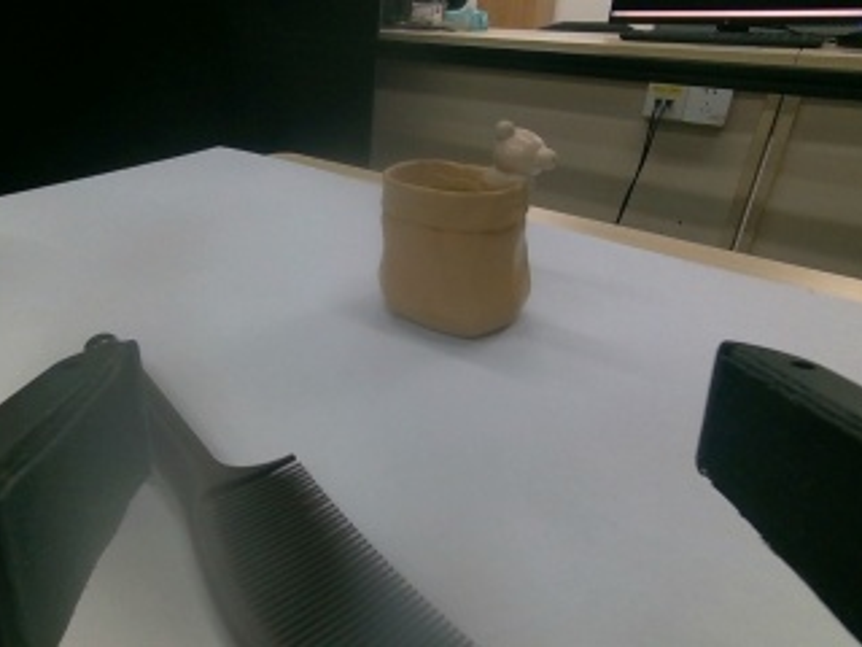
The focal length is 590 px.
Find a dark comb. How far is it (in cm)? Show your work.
Pixel: (308, 589)
Endpoints: (215, 600), (324, 496)
Span in the image = sqrt((324 - 215)**2 + (600 - 496)**2) = 151 px
Physical span ~ 4.9 cm
Distance = focal length * physical span / span in the image = 590 * 4.9 / 151 = 19.1 cm
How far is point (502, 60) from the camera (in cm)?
139.8
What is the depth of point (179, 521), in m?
0.204
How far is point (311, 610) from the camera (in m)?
0.172
